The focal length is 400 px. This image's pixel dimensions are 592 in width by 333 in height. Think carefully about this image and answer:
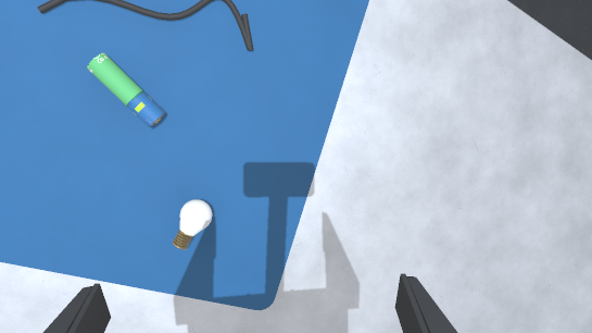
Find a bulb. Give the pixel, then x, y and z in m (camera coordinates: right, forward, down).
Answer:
(192, 222), at (-0.087, 0.335, 0.047)

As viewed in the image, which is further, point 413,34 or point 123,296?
point 413,34

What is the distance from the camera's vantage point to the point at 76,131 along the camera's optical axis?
1.078ft

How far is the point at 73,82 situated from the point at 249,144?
15.2 centimetres

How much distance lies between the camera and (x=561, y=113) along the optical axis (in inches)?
17.75

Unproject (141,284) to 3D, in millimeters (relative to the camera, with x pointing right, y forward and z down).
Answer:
(-139, 357, 106)

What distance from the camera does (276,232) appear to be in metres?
0.383

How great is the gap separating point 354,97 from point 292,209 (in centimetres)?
12.3

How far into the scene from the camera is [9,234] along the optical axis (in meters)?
0.326

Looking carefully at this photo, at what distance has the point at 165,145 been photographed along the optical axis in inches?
13.69

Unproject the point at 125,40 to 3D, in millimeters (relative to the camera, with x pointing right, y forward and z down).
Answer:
(-140, 330, -103)

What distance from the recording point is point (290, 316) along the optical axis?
1.312 ft

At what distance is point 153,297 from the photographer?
363mm

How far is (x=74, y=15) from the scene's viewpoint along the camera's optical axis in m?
0.318

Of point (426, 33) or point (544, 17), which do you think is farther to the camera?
point (544, 17)

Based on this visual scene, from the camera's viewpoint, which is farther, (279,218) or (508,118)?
(508,118)

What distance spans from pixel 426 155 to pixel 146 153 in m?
0.273

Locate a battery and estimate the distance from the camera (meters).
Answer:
(125, 89), 0.317 meters

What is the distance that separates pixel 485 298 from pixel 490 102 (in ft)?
0.723
